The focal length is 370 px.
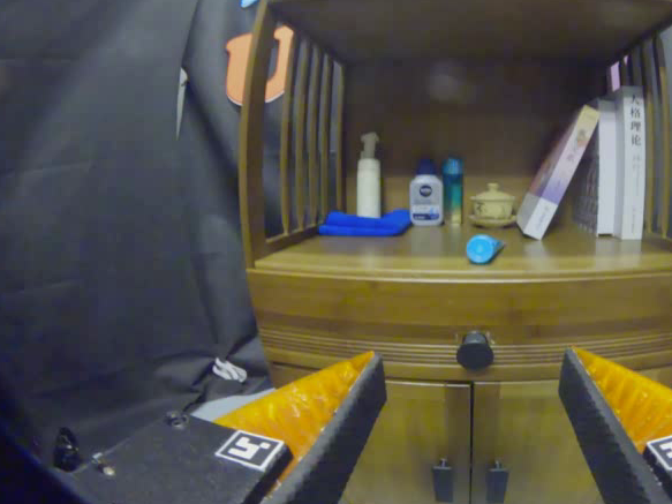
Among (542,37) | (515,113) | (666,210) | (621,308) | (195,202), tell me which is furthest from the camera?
(195,202)

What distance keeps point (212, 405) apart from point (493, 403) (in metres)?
1.07

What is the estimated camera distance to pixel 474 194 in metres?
0.66

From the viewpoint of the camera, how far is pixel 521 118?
0.59m

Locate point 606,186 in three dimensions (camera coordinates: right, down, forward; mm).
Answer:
(394, -108, 434)

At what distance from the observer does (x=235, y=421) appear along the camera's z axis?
0.10 metres

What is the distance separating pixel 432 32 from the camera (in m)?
0.47

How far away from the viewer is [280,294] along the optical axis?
0.43 meters

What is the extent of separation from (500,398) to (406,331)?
147 mm

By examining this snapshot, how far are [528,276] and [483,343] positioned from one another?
3.64 inches

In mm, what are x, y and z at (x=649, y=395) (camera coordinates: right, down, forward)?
(89, 57, 77)

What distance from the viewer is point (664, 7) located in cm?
21.2

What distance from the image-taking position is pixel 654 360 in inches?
11.68

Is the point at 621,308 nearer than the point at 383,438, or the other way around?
the point at 621,308

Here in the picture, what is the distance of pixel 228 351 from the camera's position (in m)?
1.29

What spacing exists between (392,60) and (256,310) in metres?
0.56

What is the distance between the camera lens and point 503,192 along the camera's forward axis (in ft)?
2.09

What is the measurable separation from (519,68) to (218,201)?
0.99 metres

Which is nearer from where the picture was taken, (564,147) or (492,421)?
(492,421)

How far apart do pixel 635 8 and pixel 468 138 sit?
1.371ft

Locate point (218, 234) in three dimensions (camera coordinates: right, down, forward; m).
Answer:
(-0.405, -0.053, 1.208)

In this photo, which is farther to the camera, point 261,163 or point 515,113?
point 515,113

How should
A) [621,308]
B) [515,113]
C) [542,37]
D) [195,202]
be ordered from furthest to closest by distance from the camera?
[195,202] > [515,113] > [542,37] > [621,308]
